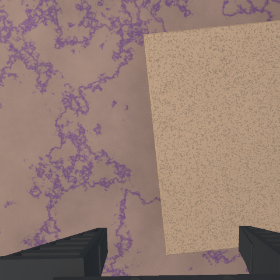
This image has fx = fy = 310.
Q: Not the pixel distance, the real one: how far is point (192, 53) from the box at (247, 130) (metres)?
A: 0.075 m
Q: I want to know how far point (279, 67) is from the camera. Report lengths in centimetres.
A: 23.7 cm
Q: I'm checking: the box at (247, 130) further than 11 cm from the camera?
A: Yes
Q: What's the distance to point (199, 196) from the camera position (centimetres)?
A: 25.4 cm
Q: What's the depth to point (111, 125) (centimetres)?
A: 29.3 cm
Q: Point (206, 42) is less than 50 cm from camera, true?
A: Yes
